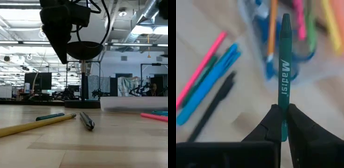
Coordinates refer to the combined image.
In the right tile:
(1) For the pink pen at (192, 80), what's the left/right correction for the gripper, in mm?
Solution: Left by 113 millimeters
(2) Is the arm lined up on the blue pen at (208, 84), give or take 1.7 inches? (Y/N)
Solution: N
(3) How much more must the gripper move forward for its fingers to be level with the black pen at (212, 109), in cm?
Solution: ~9.1 centimeters
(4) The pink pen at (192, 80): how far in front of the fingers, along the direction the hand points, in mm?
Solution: ~98 millimeters
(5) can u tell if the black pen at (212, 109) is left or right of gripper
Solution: Left
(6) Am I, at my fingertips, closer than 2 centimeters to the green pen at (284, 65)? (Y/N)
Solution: N
